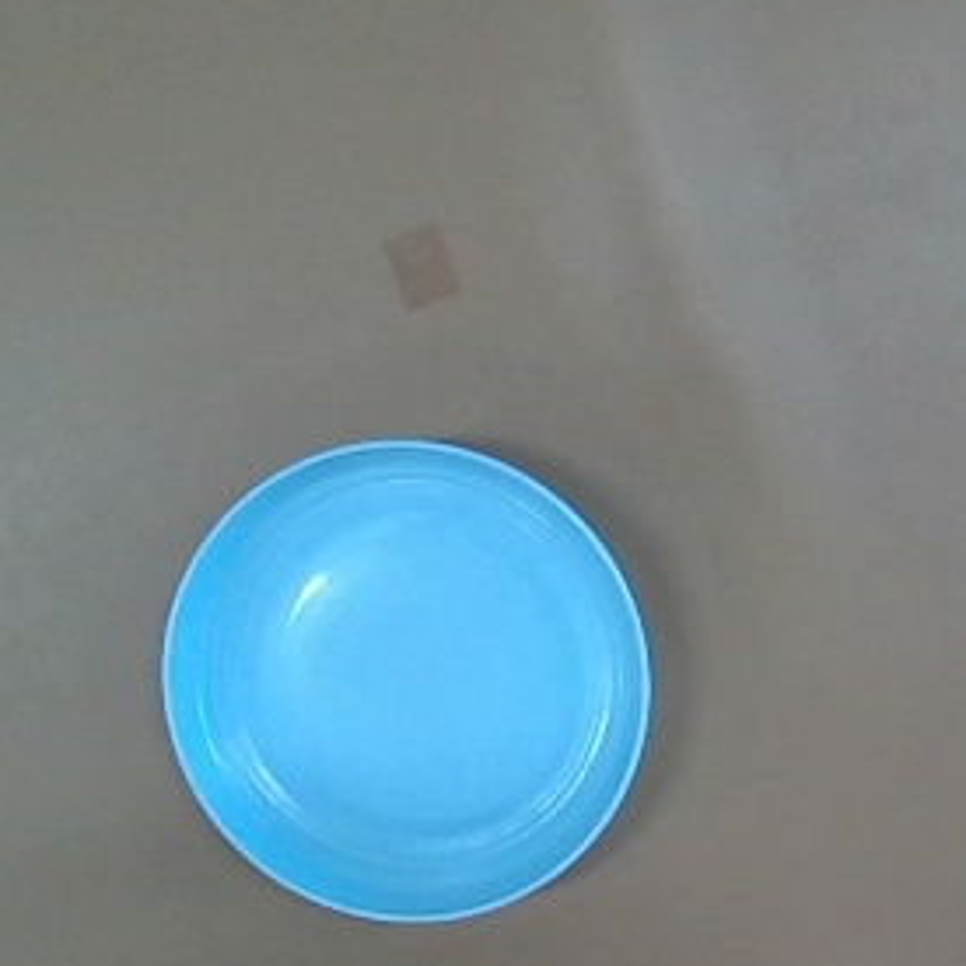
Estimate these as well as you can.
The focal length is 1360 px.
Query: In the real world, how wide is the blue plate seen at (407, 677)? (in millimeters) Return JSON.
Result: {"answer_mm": 196}
